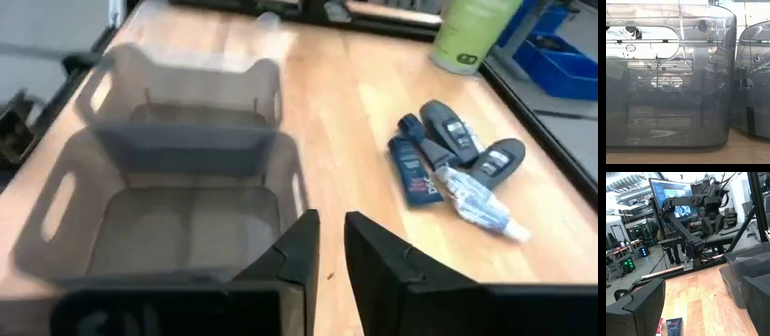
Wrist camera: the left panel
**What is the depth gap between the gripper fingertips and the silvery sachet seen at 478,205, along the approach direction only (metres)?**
~0.236m

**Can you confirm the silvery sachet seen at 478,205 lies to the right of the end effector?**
yes

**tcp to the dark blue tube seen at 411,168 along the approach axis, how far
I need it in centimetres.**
~27.4cm

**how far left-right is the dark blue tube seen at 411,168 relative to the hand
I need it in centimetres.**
13.4cm to the right

